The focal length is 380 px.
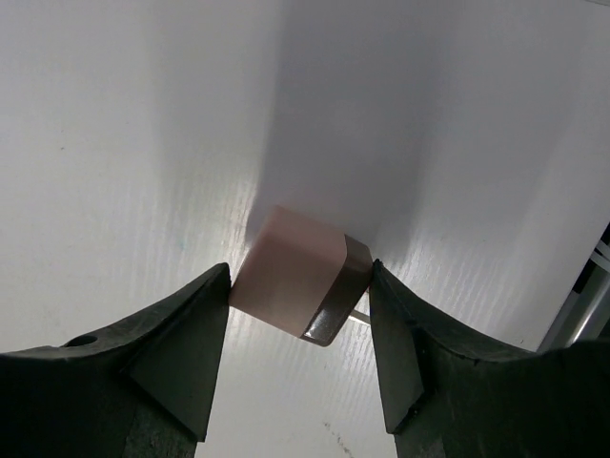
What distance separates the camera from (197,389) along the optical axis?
0.345ft

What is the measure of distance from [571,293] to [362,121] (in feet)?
0.391

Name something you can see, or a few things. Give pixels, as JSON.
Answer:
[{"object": "dark band", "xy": [340, 294]}]

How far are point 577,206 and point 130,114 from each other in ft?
0.605

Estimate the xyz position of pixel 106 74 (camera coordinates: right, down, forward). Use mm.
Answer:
(-81, -60, 146)

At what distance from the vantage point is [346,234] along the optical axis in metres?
0.161

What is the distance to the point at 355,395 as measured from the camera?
0.193 metres

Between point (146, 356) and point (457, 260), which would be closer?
point (146, 356)

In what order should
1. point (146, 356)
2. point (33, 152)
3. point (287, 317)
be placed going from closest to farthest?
point (146, 356)
point (287, 317)
point (33, 152)

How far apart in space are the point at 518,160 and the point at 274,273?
104 millimetres

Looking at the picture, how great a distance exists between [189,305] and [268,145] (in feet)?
0.246

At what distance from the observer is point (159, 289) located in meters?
0.179

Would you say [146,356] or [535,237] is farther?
[535,237]

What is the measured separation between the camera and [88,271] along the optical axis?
179 mm

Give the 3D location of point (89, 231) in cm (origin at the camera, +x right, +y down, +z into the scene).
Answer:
(-10.3, 0.2, 17.1)

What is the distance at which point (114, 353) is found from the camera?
6.6 centimetres

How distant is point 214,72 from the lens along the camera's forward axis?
0.466 ft

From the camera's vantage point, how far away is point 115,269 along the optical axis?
0.177 meters
